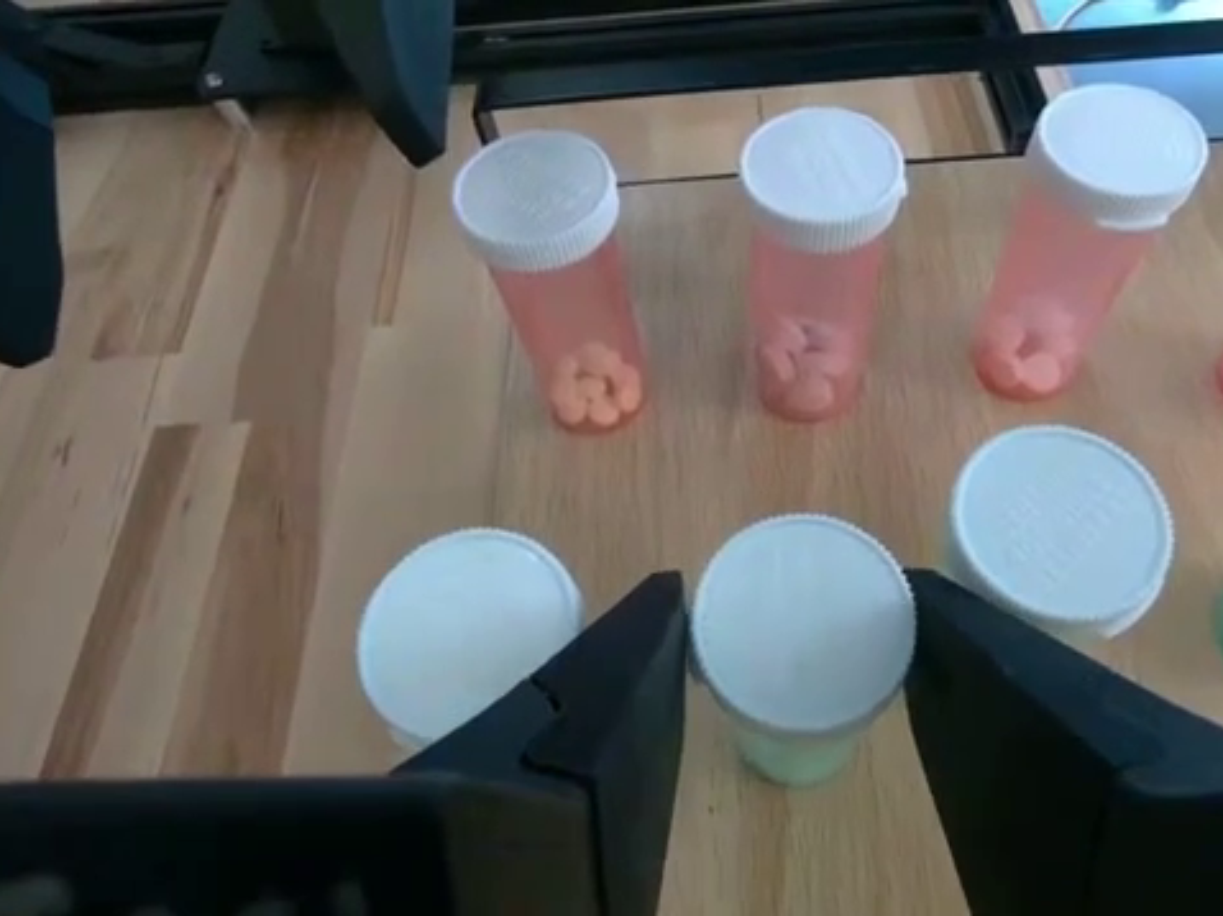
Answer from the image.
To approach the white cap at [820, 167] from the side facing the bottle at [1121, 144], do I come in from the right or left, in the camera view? right
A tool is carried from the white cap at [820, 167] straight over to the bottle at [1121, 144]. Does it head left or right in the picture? right
